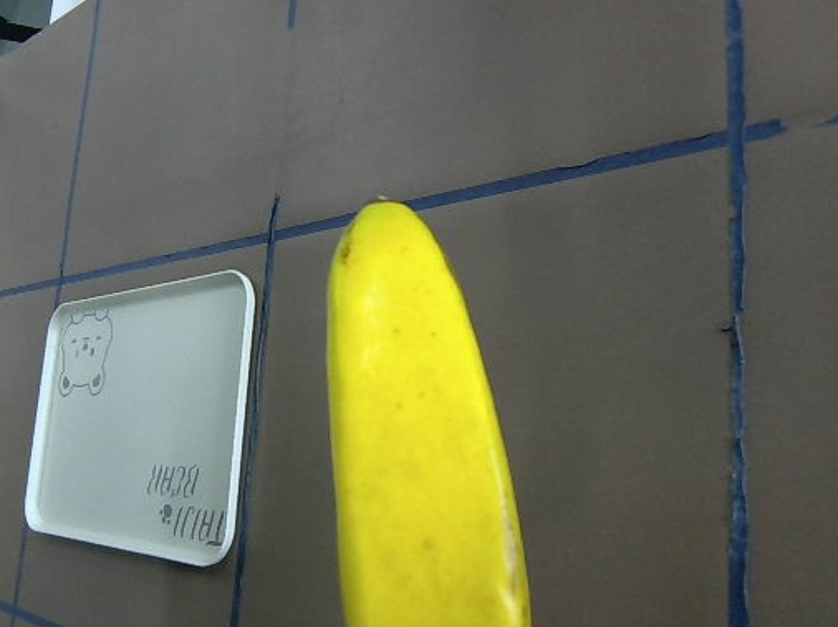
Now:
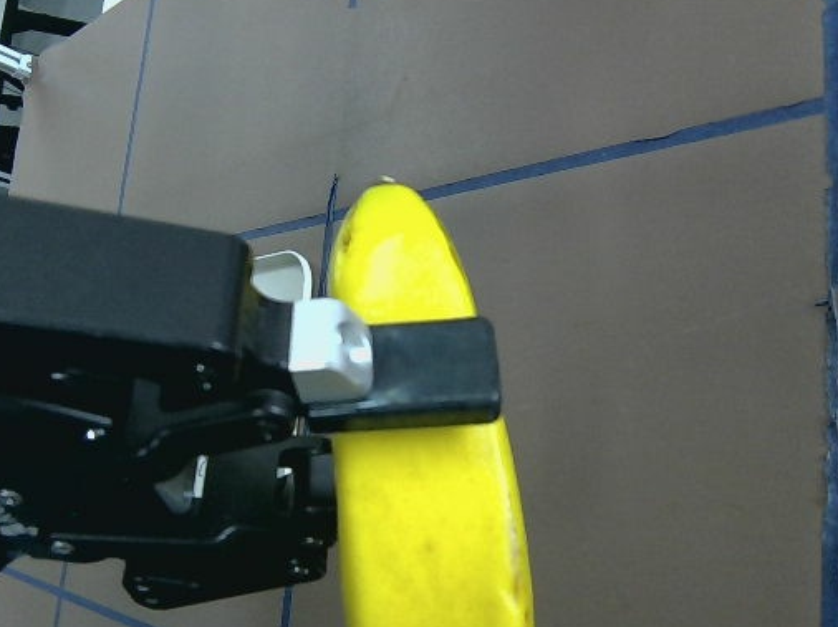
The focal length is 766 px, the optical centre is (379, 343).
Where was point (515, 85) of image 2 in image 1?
[446, 110]
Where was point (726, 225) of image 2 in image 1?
[640, 252]
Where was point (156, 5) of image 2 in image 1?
[101, 20]
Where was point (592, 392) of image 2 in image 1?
[518, 413]
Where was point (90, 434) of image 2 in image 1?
moved
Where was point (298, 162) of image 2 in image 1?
[241, 182]
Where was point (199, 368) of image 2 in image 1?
moved
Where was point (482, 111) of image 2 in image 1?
[415, 135]
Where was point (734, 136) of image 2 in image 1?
[647, 166]
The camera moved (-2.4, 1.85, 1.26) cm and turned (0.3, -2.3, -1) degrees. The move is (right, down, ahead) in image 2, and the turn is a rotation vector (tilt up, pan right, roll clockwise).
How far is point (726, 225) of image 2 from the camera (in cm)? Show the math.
Match in image 1: (640, 252)
Lens distortion: small
Without the rotation = (640, 252) rotated by (-0.3, 2.3, 1) degrees = (676, 260)
Disparity in x = 676 − 726 = -50 px
Pixels from centre = 676 − 379 = 297 px
Depth = (focal length × move right − pixels from centre × move ahead) / disparity = (766 × (-2.4) − 297 × 1.26) / (-50) = (-1838.4 − 374.22) / (-50) = -2212.62 / (-50) = 44.3 cm
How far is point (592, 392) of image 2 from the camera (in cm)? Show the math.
Match in image 1: (518, 413)
Lens distortion: small
Without the rotation = (518, 413) rotated by (-0.3, 2.3, 1) degrees = (549, 420)
Disparity in x = 549 − 592 = -43 px
Pixels from centre = 549 − 379 = 170 px
Depth = (focal length × move right − pixels from centre × move ahead) / disparity = (766 × (-2.4) − 170 × 1.26) / (-43) = (-1838.4 − 214.2) / (-43) = -2052.6 / (-43) = 47.7 cm
